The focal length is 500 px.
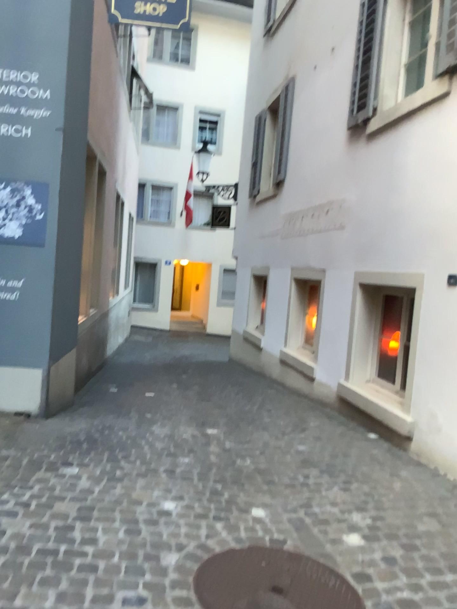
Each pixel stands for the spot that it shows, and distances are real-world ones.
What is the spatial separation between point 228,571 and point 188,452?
144 cm

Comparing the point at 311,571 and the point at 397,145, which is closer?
the point at 311,571

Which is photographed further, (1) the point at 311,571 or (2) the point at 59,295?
(2) the point at 59,295

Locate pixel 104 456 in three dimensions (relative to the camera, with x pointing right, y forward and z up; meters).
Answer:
(-0.79, 3.23, -1.02)

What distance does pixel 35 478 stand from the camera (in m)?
2.78

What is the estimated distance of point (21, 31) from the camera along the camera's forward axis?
3.97 meters

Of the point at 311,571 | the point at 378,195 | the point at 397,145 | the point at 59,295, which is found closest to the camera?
the point at 311,571

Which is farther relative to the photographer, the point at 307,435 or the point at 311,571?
the point at 307,435

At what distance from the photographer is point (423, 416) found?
3949 millimetres

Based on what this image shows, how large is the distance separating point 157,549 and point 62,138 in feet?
10.4

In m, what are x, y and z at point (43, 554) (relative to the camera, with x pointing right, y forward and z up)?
(-0.76, 2.08, -1.06)

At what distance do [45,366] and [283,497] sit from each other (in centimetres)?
217

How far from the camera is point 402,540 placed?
2549mm

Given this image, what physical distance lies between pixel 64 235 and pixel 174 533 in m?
2.65

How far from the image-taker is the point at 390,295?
15.8ft

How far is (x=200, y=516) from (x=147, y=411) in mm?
2022

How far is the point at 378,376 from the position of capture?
4984 millimetres

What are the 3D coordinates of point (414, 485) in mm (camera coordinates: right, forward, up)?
(1201, 3246, -1208)

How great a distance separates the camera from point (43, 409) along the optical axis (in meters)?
4.04

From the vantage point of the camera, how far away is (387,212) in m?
4.65

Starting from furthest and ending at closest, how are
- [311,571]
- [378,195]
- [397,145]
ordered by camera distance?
[378,195], [397,145], [311,571]

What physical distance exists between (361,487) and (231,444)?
3.51 ft

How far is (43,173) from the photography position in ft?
13.2
